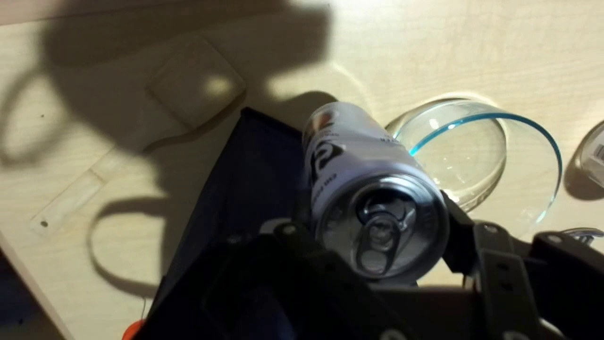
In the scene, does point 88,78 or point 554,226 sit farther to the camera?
point 554,226

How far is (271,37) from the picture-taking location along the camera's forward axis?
0.308 metres

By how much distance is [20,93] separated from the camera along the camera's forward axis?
1.066ft

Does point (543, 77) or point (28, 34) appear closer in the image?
point (28, 34)

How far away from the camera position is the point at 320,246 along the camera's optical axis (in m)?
0.107

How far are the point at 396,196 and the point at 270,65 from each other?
22.0 cm

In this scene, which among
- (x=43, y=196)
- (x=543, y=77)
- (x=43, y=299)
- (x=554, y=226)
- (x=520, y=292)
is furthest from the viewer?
(x=43, y=299)

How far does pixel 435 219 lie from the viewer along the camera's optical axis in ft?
0.471

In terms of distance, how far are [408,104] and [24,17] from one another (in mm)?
350

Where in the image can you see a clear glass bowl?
(477,150)

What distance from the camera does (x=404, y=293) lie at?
0.310 feet

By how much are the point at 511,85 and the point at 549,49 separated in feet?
0.137

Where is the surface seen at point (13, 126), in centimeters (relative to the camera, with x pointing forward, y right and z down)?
(34.0, -28.5, -4.3)

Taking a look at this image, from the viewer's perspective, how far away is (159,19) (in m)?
0.298

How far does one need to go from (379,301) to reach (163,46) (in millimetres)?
304

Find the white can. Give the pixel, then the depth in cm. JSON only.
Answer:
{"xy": [368, 184], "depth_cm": 13.7}

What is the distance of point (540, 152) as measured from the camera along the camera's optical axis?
373 millimetres

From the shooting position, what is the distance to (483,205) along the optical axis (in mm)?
404

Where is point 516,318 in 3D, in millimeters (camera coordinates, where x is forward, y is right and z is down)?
(74, 46, 32)
